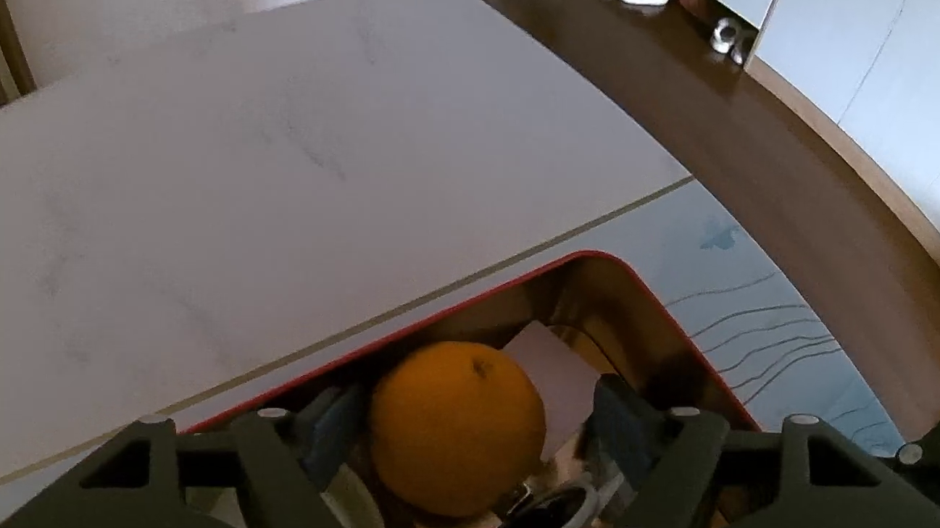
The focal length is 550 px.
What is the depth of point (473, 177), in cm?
28.4
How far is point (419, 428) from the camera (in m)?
0.123
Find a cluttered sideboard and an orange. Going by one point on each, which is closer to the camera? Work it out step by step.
Cluttered sideboard: pixel (910, 19), depth ≈ 110.3 cm
Orange: pixel (455, 418), depth ≈ 12.2 cm
Comparison: 12.2 < 110.3
Answer: orange
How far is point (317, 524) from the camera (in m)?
0.065
